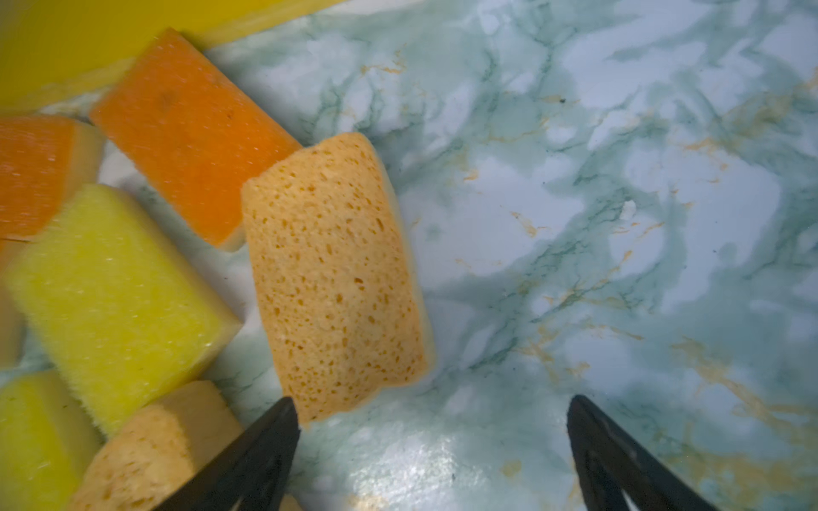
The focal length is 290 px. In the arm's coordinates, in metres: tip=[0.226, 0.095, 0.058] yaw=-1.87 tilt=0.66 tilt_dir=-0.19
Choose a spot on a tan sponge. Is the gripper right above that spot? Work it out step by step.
Tan sponge: pixel (331, 273)
Where the gripper would land: (431, 377)
Gap right in the picture ≈ -0.041 m
Gap up in the picture ≈ 0.046 m
Picture right, in the arm's axes = (cos(yaw), sin(yaw)) = (cos(-1.87), sin(-1.87)) = (-0.295, -0.956)
Picture up, in the arm's axes = (-sin(yaw), cos(yaw)) = (0.956, -0.295)
Move = gap right × picture right + gap up × picture up = -0.041 × (-0.295, -0.956) + 0.046 × (0.956, -0.295) = (0.056, 0.026) m
New position = tip + move = (0.226, 0.095) + (0.056, 0.026) = (0.282, 0.121) m
Distance to move = √(0.056² + 0.026²) = 0.062 m
Lined up (within 0.02 m)? 0.062 ≥ 0.02, so no
